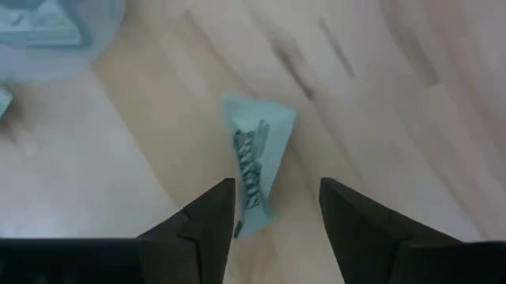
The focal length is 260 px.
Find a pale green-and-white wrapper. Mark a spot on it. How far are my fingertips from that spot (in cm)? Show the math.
Where the fingertips would meet: pixel (278, 186), depth ~ 10.9 cm
Pale green-and-white wrapper: pixel (261, 121), depth ~ 10.9 cm
Forward = object depth - fingertip depth = 10.9 - 10.9 = 0.0 cm
Right of the fingertips ~ -0.7 cm
Down from the fingertips ~ -2.8 cm
Total distance = sqrt(forward**2 + right**2 + down**2) = sqrt(0.0**2 + (-0.7)**2 + (-2.8)**2) = 2.9 cm
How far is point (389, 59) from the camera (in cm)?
10.8
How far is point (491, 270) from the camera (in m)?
0.04
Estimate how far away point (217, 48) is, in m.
0.11
